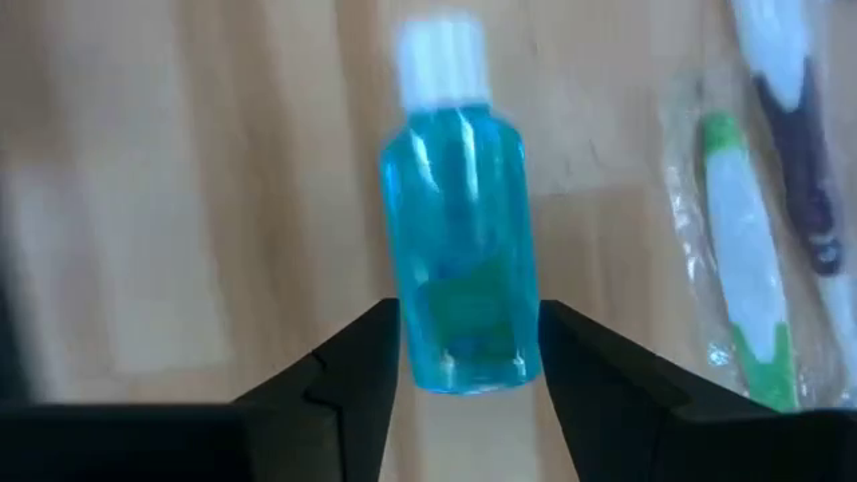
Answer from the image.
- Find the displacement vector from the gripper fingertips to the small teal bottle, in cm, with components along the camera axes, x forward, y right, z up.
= -0.6, -0.3, 1.6
